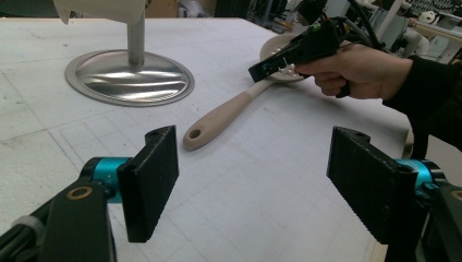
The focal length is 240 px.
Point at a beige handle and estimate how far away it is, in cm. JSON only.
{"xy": [214, 122], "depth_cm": 23.3}
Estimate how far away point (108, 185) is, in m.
0.074
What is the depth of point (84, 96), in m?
0.241
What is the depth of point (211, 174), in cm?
20.1
